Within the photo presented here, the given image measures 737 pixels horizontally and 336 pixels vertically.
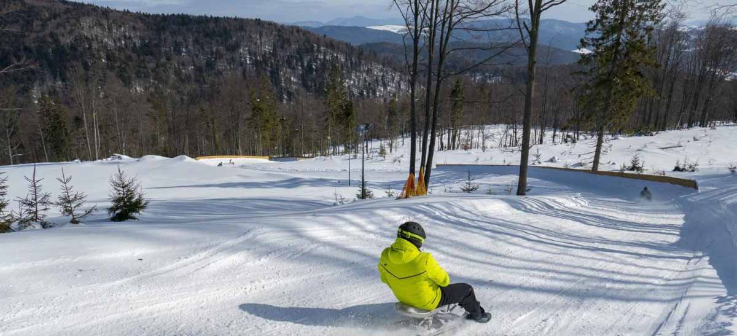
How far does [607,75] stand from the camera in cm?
2025

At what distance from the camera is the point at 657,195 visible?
41.0 feet

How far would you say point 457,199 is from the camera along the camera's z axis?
895cm

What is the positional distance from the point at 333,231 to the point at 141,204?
5837 millimetres

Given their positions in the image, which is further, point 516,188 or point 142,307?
point 516,188

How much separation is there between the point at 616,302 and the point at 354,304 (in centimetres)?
324

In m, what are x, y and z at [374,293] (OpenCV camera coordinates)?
(0.07, 1.55, 4.21)

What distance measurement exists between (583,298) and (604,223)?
502 centimetres

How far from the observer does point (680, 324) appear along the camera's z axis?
148 inches

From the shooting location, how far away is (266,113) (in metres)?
50.7

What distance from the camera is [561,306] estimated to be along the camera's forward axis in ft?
13.5

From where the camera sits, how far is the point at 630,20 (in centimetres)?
1919

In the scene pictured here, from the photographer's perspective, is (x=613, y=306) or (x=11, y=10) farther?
(x=11, y=10)

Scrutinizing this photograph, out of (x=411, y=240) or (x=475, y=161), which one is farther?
(x=475, y=161)

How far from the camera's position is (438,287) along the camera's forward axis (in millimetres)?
3395

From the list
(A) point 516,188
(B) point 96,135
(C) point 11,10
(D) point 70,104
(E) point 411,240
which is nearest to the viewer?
(E) point 411,240

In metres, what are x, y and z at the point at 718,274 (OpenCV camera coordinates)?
(5.23, 1.59, 5.11)

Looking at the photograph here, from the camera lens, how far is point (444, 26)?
13430 millimetres

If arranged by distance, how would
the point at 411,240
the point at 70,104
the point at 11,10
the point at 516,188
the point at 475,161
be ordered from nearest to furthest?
1. the point at 411,240
2. the point at 11,10
3. the point at 516,188
4. the point at 475,161
5. the point at 70,104

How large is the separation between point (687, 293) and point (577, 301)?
1593 millimetres

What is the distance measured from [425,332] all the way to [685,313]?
10.3 ft

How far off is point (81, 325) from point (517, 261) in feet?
18.1

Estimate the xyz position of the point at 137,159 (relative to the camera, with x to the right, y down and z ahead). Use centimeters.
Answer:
(-1892, -71, 2809)
